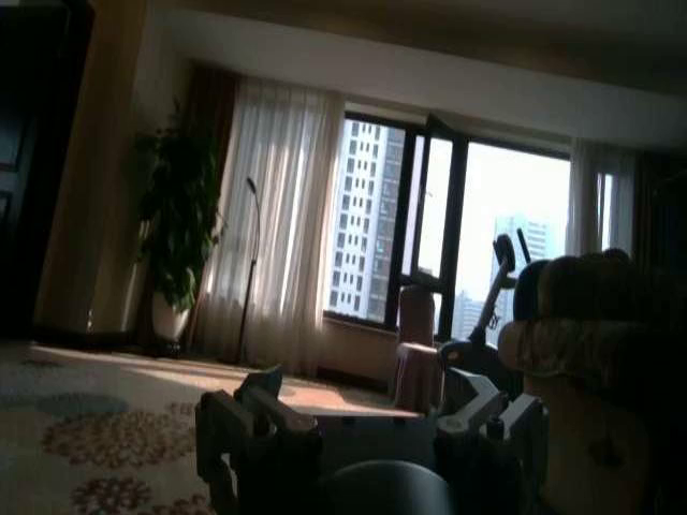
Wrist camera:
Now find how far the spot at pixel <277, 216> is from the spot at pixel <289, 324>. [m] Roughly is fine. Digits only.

0.90

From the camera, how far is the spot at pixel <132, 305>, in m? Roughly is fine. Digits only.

3.31

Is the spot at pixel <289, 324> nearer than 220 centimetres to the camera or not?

No.

